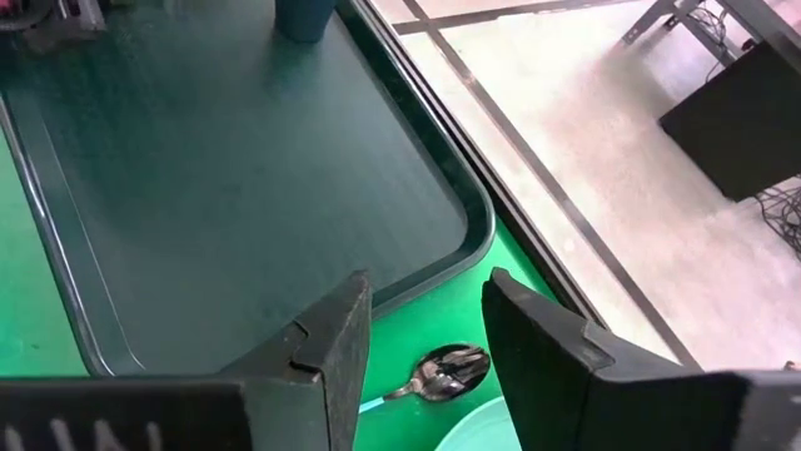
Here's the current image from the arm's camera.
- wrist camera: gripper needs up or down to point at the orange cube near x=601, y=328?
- not in this picture
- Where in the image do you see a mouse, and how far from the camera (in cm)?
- not in the image
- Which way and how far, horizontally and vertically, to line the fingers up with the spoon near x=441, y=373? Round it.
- right 2 centimetres, then down 17 centimetres
